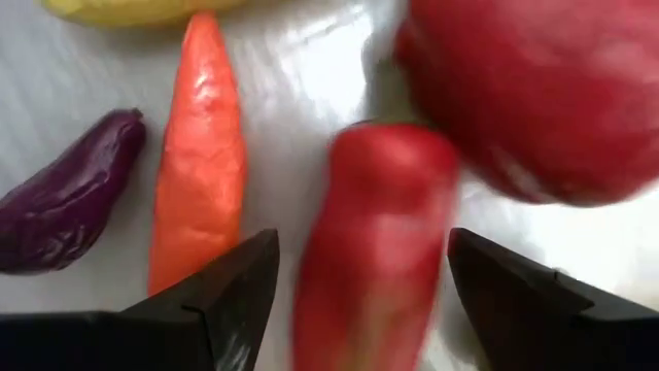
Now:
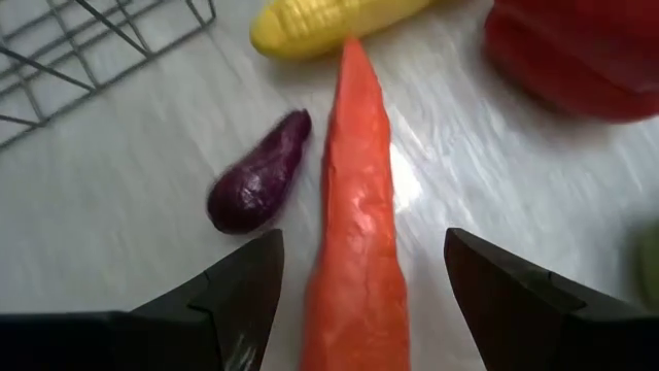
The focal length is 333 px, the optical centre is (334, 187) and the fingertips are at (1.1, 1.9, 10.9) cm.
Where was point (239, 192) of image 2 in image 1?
[21, 236]
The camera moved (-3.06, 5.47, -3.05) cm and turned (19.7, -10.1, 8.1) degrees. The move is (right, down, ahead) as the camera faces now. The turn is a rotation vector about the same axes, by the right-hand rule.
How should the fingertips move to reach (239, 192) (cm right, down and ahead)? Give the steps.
In image 1: (21, 236)
Lens distortion: small
Without the rotation = (21, 236) rotated by (-19.7, 10.1, -8.1) degrees = (102, 389)
Parallax in y = 389 - 192 = 197 px
Pixels from centre = 389 - 187 = 202 px
Depth = (focal length · move down - pixels from centre · move ahead) / parallax = (333 · 5.47 - 202 · (-3.05)) / 197 = (1821.51 - (-616.1)) / 197 = 2437.61 / 197 = 12.4 cm
Right of the camera = (x - centre x) · depth / focal length = (239 - 334) · 12.4 / 333 = -3.5 cm
Down from the camera = (y - centre y) · depth / focal length = (192 - 187) · 12.4 / 333 = 0.2 cm
Offset = (right, down, depth) - fingertips = (-3.5, 0.2, 12.4) - (1.1, 1.9, 10.9) = (-4.6, -1.7, 1.5) cm
Between the fingers? no
